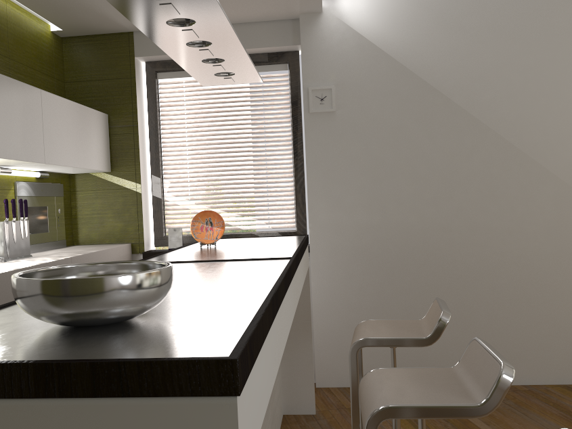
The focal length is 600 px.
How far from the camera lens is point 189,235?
4640mm

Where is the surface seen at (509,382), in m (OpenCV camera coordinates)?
(0.64, 0.48, 1.74)

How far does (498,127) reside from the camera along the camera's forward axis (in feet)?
13.7

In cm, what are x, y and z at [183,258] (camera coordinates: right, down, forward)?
(-43, 19, 251)

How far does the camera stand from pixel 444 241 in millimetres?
4230

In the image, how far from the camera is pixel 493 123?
13.7 ft

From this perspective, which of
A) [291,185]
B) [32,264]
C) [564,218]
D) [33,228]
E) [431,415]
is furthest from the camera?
[291,185]

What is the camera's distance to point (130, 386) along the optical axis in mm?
858

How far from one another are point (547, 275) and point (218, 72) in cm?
273

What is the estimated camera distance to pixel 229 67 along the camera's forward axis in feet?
9.14

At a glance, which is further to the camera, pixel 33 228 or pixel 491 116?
pixel 491 116

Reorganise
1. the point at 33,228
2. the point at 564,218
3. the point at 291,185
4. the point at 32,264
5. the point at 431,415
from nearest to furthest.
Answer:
the point at 431,415 → the point at 32,264 → the point at 33,228 → the point at 564,218 → the point at 291,185

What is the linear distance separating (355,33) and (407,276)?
1.75 m

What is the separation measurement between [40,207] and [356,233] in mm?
2185

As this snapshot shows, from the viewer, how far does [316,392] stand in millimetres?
4209

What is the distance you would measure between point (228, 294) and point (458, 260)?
10.1ft

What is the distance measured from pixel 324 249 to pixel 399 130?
984mm

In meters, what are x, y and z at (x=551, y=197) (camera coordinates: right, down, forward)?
(1.81, -0.11, 4.17)

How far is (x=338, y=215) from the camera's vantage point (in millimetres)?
4277

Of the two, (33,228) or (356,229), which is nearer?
(33,228)

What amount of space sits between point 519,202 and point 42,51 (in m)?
3.49

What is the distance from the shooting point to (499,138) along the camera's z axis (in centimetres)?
419
